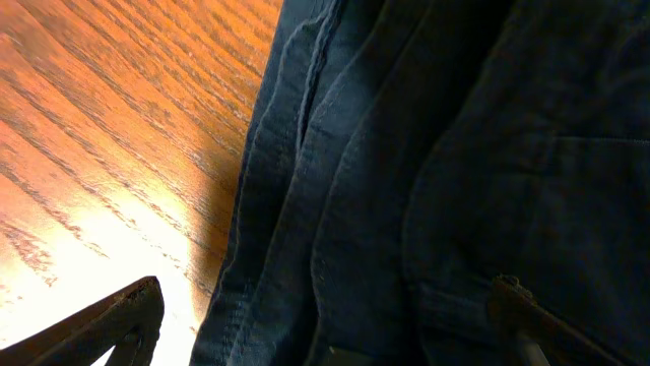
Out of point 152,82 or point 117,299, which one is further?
point 152,82

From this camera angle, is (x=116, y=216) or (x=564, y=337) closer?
(x=564, y=337)

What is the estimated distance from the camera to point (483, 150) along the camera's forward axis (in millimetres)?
133

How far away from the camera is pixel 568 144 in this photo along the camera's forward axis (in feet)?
0.446

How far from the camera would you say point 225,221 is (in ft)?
0.418

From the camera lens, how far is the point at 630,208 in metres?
0.132

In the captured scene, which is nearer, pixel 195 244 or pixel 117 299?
pixel 117 299

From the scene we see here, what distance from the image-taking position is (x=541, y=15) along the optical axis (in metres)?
0.134

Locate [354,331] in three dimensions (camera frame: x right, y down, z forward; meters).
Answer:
(0.012, 0.055, 0.120)

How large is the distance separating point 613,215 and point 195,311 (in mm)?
172

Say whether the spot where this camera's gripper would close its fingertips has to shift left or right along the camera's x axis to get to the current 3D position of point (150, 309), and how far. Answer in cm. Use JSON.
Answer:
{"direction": "left", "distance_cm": 4.7}

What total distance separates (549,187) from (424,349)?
0.082 meters

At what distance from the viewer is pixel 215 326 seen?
122 millimetres

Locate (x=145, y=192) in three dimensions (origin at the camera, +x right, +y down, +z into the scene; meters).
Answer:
(-0.065, 0.004, 0.122)

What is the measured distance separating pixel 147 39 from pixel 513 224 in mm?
158

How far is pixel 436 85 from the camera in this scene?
0.130 meters

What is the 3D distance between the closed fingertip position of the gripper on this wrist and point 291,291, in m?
0.027

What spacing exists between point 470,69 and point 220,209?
4.47 inches

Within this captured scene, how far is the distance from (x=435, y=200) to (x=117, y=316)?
110mm

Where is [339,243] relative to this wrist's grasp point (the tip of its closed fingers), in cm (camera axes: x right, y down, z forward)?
(0.7, -1.2, 2.6)

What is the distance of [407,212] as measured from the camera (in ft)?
0.420

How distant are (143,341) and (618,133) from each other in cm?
18.8

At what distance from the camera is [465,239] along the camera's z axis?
13.2cm

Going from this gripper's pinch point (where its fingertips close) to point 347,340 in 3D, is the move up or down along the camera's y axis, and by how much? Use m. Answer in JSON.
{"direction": "down", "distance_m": 0.022}

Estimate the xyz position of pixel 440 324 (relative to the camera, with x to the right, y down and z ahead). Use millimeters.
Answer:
(45, 54, 124)
